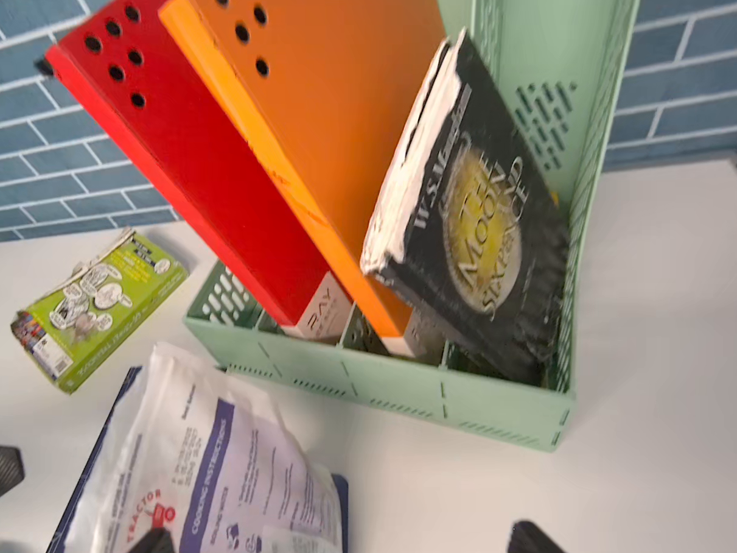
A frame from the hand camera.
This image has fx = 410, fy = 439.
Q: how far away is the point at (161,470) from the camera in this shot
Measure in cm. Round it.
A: 17 centimetres, roughly.
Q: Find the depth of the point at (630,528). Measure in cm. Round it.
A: It's roughly 30 centimetres from the lens.
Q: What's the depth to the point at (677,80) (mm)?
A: It's roughly 475 millimetres from the lens.
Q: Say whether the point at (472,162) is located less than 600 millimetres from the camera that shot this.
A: yep
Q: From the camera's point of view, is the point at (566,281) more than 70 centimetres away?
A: nope
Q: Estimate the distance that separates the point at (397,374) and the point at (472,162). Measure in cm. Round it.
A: That's roughly 15 centimetres.
